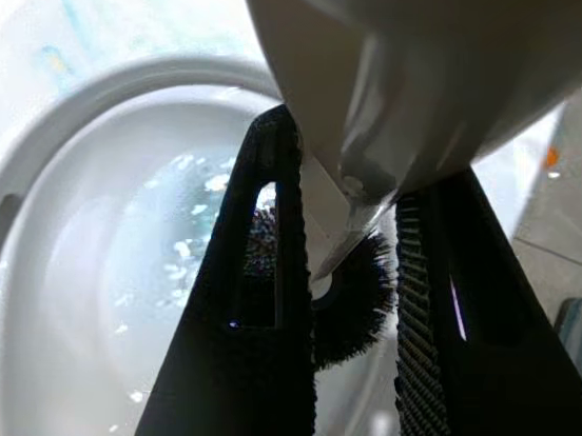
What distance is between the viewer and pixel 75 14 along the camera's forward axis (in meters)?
0.455

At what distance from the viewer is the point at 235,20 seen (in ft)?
1.495

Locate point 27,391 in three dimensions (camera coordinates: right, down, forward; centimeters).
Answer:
(-20.1, 13.2, 52.7)

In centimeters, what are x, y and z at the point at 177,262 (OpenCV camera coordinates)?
(-10.4, 4.0, 62.5)

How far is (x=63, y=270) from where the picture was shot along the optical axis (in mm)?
561

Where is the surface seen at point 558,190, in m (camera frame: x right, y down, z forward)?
(0.340, -0.037, 0.871)

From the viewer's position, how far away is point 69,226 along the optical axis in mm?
555

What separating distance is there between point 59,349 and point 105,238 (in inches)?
3.82

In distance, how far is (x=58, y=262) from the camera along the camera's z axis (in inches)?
21.92

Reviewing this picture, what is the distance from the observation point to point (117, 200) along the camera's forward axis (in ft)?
1.899

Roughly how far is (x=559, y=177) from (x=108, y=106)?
60.5cm

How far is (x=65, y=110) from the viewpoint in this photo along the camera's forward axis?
46.8 cm

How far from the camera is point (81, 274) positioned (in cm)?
57.3

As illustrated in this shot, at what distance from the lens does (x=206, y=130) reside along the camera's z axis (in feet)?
1.840

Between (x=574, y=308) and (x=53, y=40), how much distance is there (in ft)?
2.114
